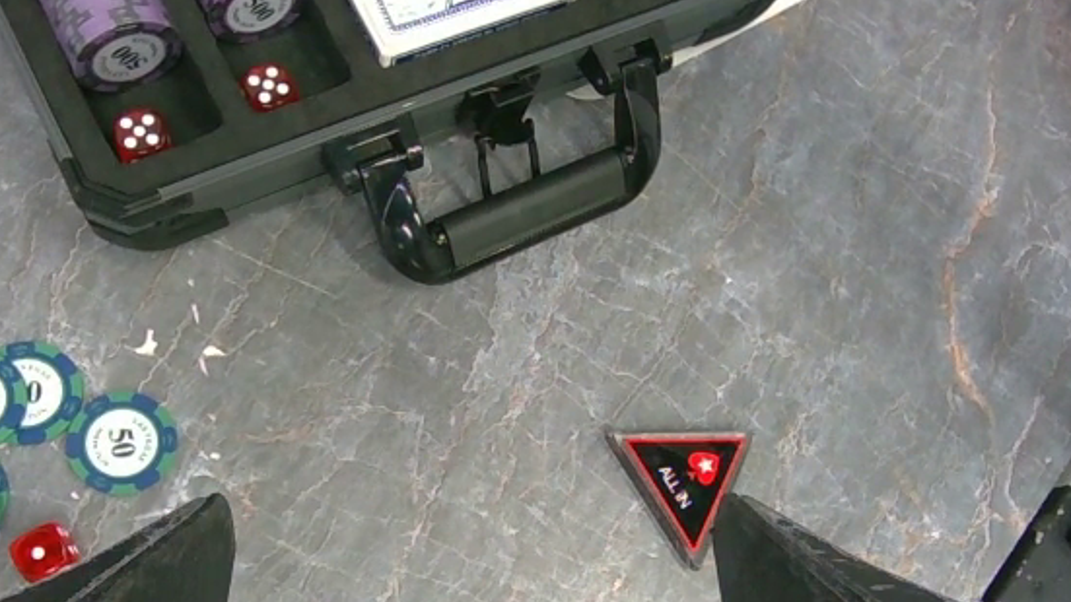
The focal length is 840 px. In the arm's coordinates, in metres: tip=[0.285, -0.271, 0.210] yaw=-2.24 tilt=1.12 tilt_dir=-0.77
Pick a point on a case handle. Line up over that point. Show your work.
Case handle: pixel (438, 251)
Where the gripper would land: (380, 563)
Gap right in the image ≈ 0.019 m
Gap up in the image ≈ 0.125 m
Image right, in the arm's axes = (cos(yaw), sin(yaw)) = (cos(-2.24), sin(-2.24)) = (-0.620, -0.784)
Image up, in the arm's axes = (-sin(yaw), cos(yaw)) = (0.784, -0.620)
Move = gap right × image right + gap up × image up = 0.019 × (-0.620, -0.784) + 0.125 × (0.784, -0.620) = (0.086, -0.092) m
Target = tip + move = (0.285, -0.271) + (0.086, -0.092) = (0.371, -0.363) m
Length of the move = √(0.086² + (-0.092)²) = 0.126 m
Lined up before the move (within 0.02 m)? 0.126 ≥ 0.02, so no
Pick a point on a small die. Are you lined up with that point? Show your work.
Small die: pixel (267, 82)
Where the gripper would land: (380, 563)
Gap right in the image ≈ -0.051 m
Gap up in the image ≈ 0.175 m
Image right, in the arm's axes = (cos(yaw), sin(yaw)) = (cos(-2.24), sin(-2.24)) = (-0.620, -0.784)
Image up, in the arm's axes = (-sin(yaw), cos(yaw)) = (0.784, -0.620)
Move = gap right × image right + gap up × image up = -0.051 × (-0.620, -0.784) + 0.175 × (0.784, -0.620) = (0.169, -0.069) m
Target = tip + move = (0.285, -0.271) + (0.169, -0.069) = (0.454, -0.340) m
Length of the move = √(0.169² + (-0.069)²) = 0.183 m
Lined up (within 0.02 m)? 0.183 ≥ 0.02, so no
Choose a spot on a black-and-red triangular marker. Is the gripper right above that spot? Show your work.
Black-and-red triangular marker: pixel (679, 465)
Where the gripper would land: (380, 563)
Gap right in the image ≈ 0.130 m
Gap up in the image ≈ 0.043 m
Image right, in the arm's axes = (cos(yaw), sin(yaw)) = (cos(-2.24), sin(-2.24)) = (-0.620, -0.784)
Image up, in the arm's axes = (-sin(yaw), cos(yaw)) = (0.784, -0.620)
Move = gap right × image right + gap up × image up = 0.130 × (-0.620, -0.784) + 0.043 × (0.784, -0.620) = (-0.047, -0.129) m
Target = tip + move = (0.285, -0.271) + (-0.047, -0.129) = (0.238, -0.400) m
Length of the move = √((-0.047)² + (-0.129)²) = 0.137 m
Lined up (within 0.02 m)? 0.137 ≥ 0.02, so no
